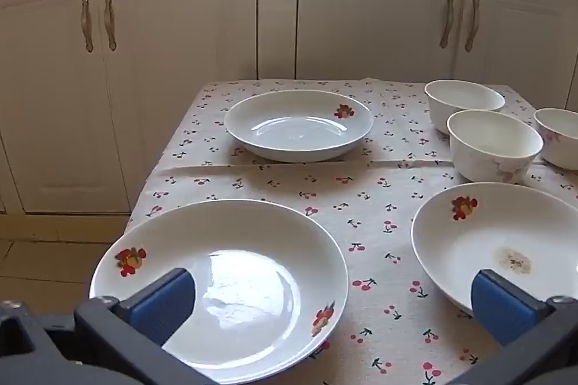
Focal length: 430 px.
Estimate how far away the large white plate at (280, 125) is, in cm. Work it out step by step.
Actual size ≈ 17.6 cm
Opposite edges: (225, 125), (371, 125)
Size in the image = 371 − 225 = 146 px
Depth = focal length × actual size / size in the image = 430 × 17.6 / 146 = 51.8 cm
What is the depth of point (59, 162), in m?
0.973
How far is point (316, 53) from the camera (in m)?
0.930
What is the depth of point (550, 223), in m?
0.359
